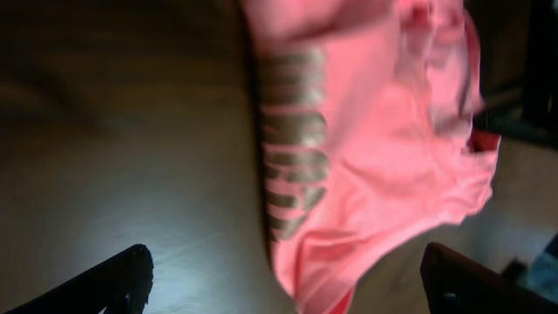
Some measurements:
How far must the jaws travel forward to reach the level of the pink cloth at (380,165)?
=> Roughly 10.4 cm.
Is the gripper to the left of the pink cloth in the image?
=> Yes.
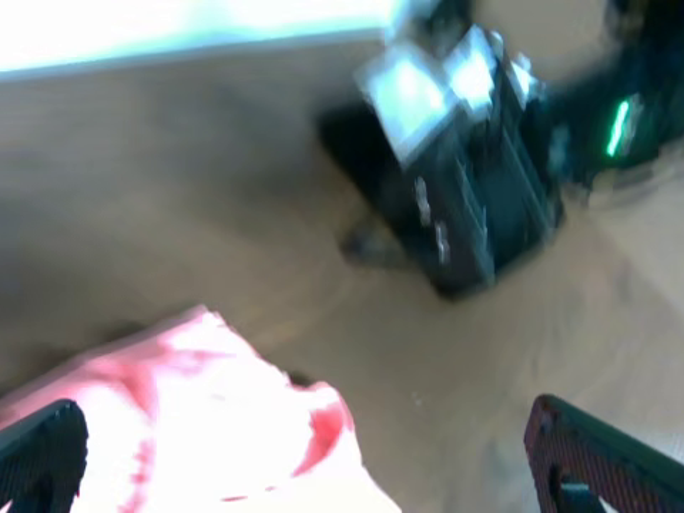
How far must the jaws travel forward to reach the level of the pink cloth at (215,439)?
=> Roughly 15.2 cm.
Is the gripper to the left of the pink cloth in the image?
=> No.
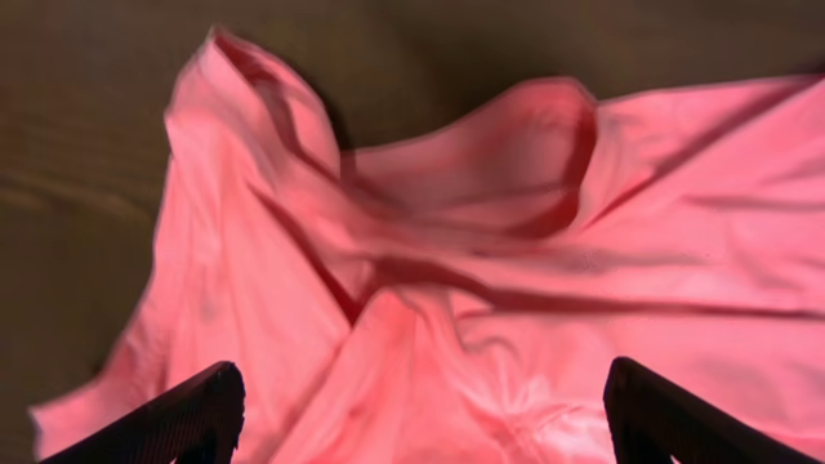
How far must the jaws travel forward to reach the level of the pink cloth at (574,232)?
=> Roughly 14.7 cm.
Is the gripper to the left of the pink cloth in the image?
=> Yes.
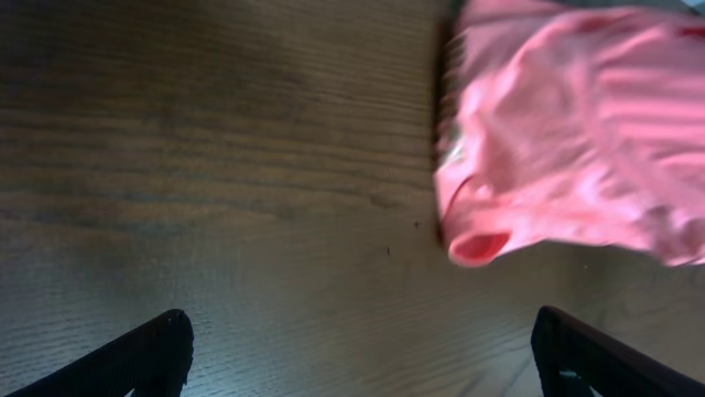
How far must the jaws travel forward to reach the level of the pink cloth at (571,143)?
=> Roughly 23.8 cm.
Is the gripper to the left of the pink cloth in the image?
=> Yes.
